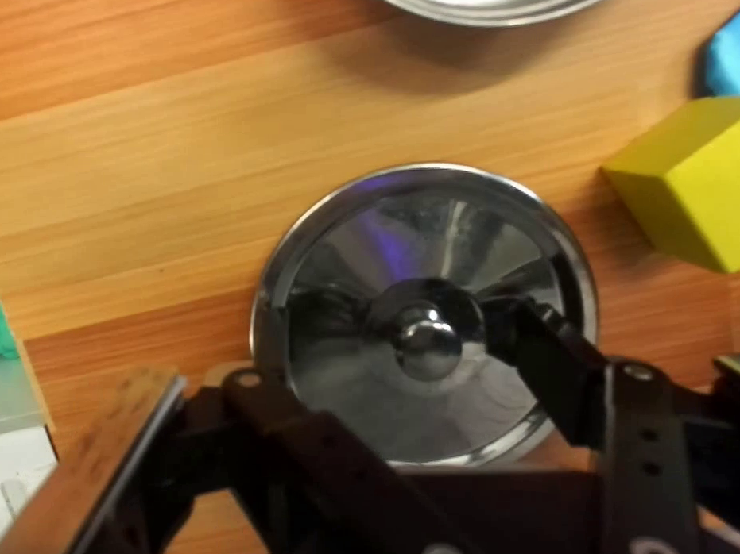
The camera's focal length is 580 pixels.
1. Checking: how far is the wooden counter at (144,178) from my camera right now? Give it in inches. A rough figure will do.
Around 6 inches.
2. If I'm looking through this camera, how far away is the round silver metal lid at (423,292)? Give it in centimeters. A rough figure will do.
Roughly 16 centimeters from the viewpoint.
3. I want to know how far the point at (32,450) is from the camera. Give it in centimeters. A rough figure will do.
16 centimeters from the camera.
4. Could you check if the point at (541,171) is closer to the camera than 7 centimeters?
No.
